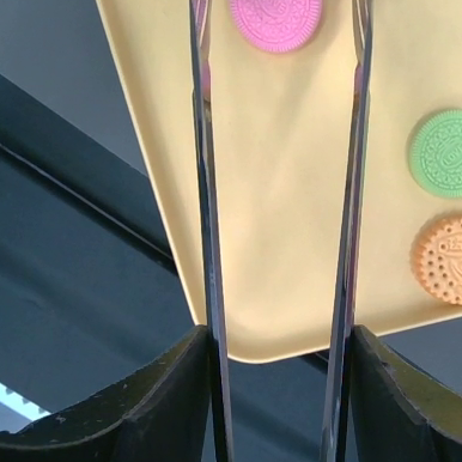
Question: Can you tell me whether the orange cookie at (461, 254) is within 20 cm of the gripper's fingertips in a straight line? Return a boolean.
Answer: true

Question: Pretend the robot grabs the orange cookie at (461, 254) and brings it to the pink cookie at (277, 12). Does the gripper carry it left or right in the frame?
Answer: left

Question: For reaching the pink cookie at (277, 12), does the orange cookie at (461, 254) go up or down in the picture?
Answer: up

